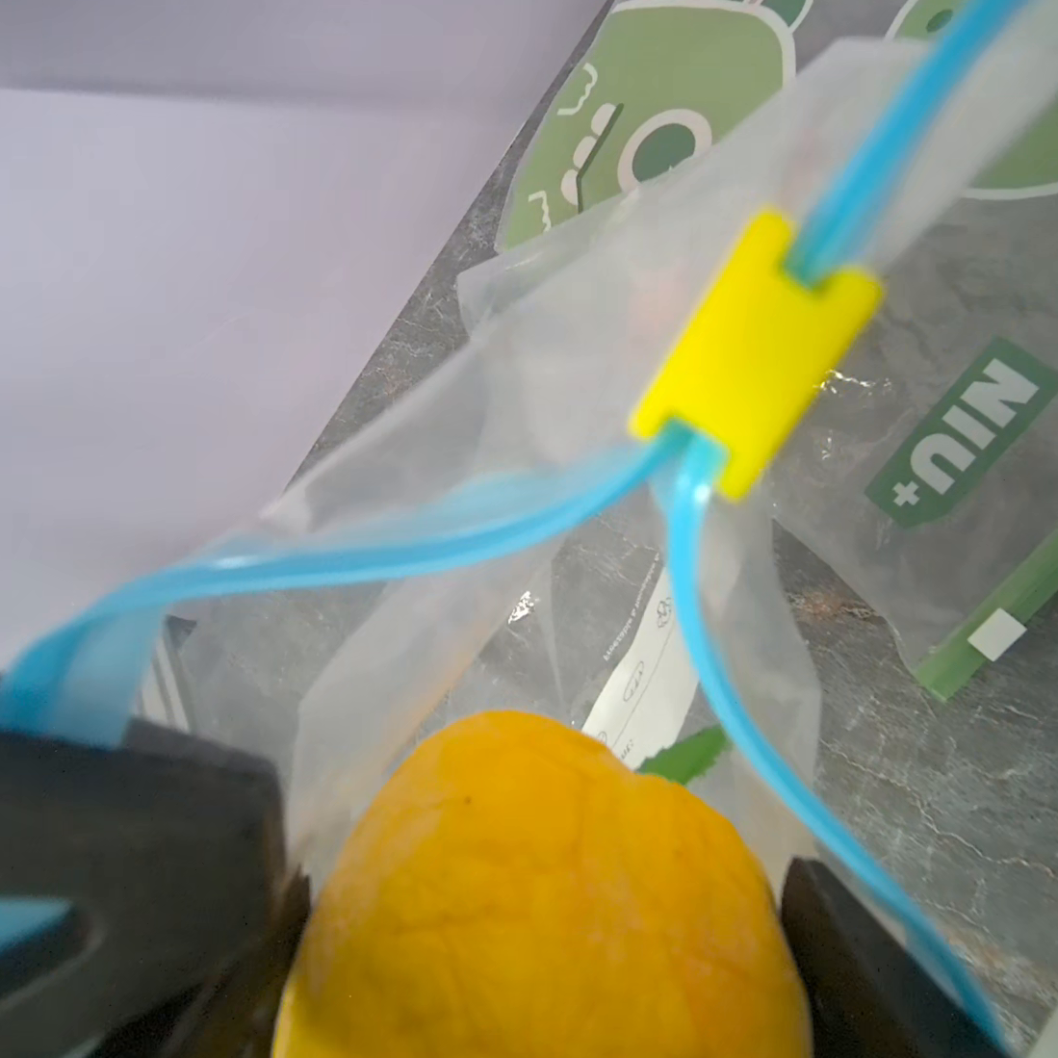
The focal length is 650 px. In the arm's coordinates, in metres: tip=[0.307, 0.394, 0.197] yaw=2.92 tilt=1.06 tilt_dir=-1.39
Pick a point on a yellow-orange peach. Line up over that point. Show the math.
Yellow-orange peach: at (529, 985)
Where the gripper would land: (544, 905)
Gap right in the image ≈ 0.015 m, ignoring height (the point only appears left of the landing spot because of the viewpoint)
Gap up in the image ≈ -0.006 m
Image right, in the arm's axes = (cos(yaw), sin(yaw)) = (cos(2.92), sin(2.92)) = (-0.976, 0.220)
Image up, in the arm's axes = (-sin(yaw), cos(yaw)) = (-0.220, -0.976)
Move = gap right * image right + gap up * image up = 0.015 * (-0.976, 0.220) + (-0.006) * (-0.220, -0.976) = (-0.013, 0.009) m
Target = tip + move = (0.307, 0.394) + (-0.013, 0.009) = (0.294, 0.403) m
Distance to move = sqrt((-0.013)^2 + 0.009^2) = 0.016 m
Lined up to begin with (within 0.02 m)? 0.016 < 0.02, so yes
